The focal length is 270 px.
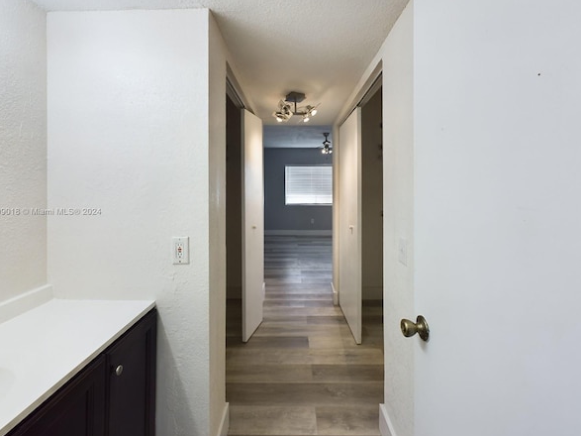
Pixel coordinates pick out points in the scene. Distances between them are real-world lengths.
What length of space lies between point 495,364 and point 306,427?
1.50m

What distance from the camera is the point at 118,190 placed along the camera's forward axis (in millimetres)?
1276

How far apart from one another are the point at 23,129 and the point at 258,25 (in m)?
1.17

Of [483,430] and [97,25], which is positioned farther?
[97,25]

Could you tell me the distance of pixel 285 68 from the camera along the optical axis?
6.13 ft

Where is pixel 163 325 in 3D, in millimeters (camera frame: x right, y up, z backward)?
(-605, -510, -1309)

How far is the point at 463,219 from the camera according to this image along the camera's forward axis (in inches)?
22.9

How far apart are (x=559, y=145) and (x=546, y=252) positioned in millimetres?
154

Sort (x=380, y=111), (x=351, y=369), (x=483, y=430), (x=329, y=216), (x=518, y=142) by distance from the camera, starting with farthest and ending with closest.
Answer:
(x=329, y=216)
(x=380, y=111)
(x=351, y=369)
(x=483, y=430)
(x=518, y=142)

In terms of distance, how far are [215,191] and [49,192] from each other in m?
0.75

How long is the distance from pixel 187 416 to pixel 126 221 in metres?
0.97

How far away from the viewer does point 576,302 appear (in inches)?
14.5

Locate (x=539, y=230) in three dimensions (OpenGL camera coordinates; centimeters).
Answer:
(37, -2, -41)

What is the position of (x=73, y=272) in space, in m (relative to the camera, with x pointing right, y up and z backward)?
(-1.03, -0.25, -1.30)

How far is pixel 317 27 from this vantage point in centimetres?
138

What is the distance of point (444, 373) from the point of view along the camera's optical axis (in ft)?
2.14

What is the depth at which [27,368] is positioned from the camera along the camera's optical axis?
83 cm

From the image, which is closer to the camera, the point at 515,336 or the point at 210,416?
the point at 515,336

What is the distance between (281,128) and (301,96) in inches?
111

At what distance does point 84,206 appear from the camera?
4.20 ft

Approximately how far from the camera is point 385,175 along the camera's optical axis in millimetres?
1584

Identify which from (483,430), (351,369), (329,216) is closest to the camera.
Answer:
(483,430)

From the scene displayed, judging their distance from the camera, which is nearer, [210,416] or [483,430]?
[483,430]
